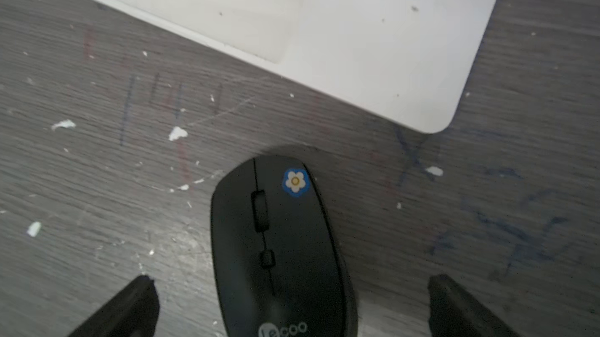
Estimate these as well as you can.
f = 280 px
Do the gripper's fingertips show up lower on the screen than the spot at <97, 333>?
No.

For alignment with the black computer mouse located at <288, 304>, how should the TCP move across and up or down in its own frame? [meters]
Left: 0.004 m, down: 0.027 m.

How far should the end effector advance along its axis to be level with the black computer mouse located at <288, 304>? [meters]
Approx. 0.012 m.

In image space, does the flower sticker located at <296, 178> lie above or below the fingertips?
Above.

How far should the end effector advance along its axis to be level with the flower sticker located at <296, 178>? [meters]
Approx. 0.042 m.

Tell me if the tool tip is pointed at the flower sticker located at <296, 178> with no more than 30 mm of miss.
Yes.

